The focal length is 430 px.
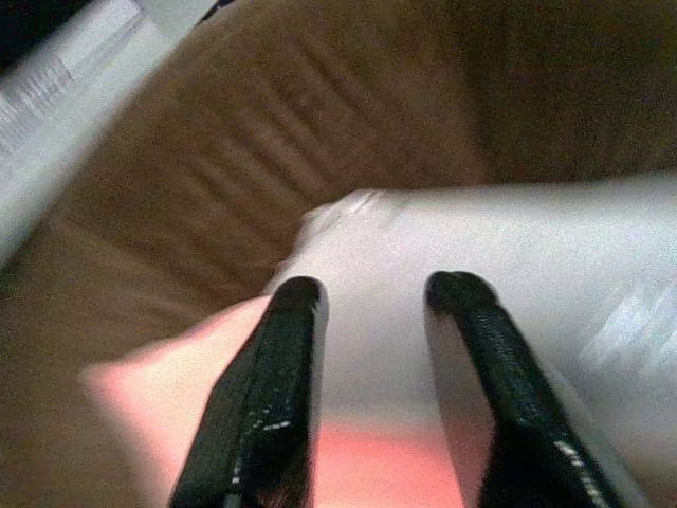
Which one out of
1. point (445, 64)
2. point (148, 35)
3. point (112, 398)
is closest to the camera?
point (112, 398)

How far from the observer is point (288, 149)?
479mm

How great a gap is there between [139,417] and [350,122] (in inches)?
14.12

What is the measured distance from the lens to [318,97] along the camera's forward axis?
470 mm

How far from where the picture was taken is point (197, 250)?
47.2cm

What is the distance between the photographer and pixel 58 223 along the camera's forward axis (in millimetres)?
463

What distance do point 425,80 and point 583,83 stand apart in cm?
15.2

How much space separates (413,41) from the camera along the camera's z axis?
45.0 centimetres

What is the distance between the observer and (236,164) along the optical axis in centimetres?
47.4

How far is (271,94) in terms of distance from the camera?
0.469m

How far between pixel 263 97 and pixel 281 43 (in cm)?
6.0

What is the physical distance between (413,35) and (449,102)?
0.079 m

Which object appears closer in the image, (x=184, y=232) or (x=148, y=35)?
(x=184, y=232)

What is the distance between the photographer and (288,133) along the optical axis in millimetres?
476

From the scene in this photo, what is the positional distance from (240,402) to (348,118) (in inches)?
17.75

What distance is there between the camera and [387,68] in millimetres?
461

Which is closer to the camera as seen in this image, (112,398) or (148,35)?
(112,398)

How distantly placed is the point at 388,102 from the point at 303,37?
114mm

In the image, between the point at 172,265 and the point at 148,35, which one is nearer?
the point at 172,265

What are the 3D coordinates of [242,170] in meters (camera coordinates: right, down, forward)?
(-0.111, -0.093, 0.476)

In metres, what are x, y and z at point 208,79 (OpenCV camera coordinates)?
(-0.147, -0.192, 0.470)

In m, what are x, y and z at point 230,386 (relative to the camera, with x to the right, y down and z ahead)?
(-0.017, 0.020, 0.064)

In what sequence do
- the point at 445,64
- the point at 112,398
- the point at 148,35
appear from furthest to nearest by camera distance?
1. the point at 148,35
2. the point at 445,64
3. the point at 112,398
